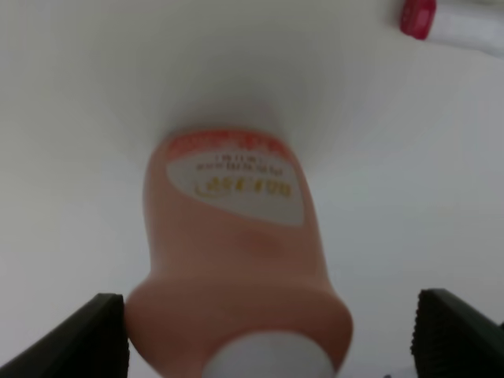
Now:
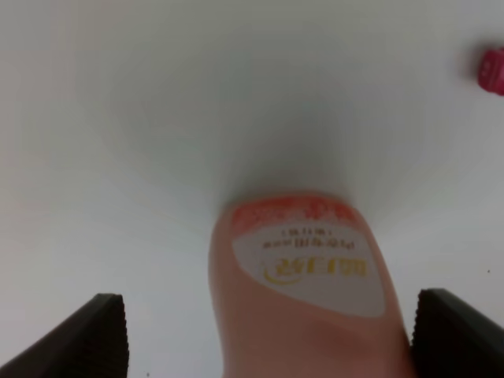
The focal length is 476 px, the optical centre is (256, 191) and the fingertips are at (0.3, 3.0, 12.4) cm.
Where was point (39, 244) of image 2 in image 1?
out of view
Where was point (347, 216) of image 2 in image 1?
[279, 149]
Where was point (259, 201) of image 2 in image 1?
[196, 132]
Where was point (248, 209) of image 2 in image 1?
[185, 138]
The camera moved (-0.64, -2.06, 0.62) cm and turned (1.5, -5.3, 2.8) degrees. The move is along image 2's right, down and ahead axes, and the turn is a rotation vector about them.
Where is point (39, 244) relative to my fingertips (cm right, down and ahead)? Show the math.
In image 1: out of view, so can't triangulate
Depth by eye: about 16.1 cm
Right of the camera = (x - centre x) * depth / focal length = (39 - 256) * 16.1 / 476 = -7.3 cm
Down from the camera = (y - centre y) * depth / focal length = (244 - 191) * 16.1 / 476 = 1.8 cm
Offset = (right, down, depth) - fingertips = (-7.3, 1.8, 16.1) - (0.3, 3.0, 12.4) = (-7.6, -1.2, 3.7) cm
Between the fingers? no
